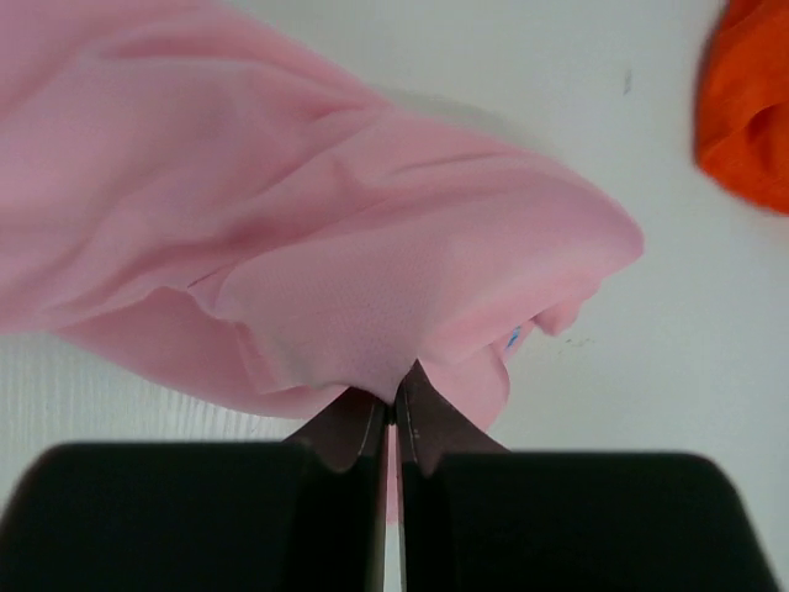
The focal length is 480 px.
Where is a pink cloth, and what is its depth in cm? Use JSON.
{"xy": [228, 221], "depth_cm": 19.0}
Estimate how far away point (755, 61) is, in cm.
25.9
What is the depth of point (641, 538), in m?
0.029
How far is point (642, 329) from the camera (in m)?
0.297
